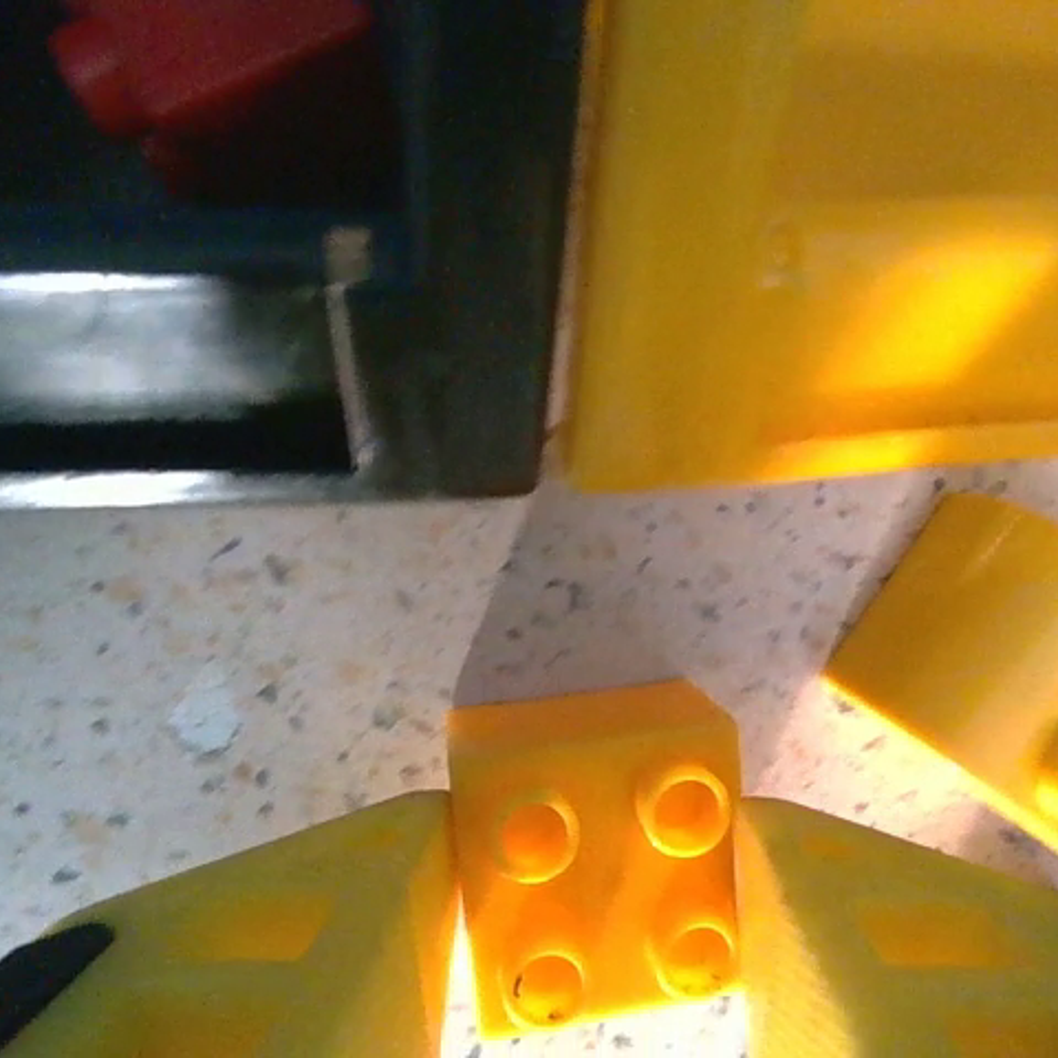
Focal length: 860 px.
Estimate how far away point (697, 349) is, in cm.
6.1
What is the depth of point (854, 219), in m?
0.061
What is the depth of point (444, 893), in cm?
8.4
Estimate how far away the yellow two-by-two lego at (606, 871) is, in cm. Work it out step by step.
True span ≈ 3.4 cm
Endpoints: (584, 695), (624, 1012)
Span in the image = √((624 - 584)² + (1012 - 695)²) = 320 px
Distance = focal length · true span / span in the image = 860 · 3.4 / 320 = 9.1 cm
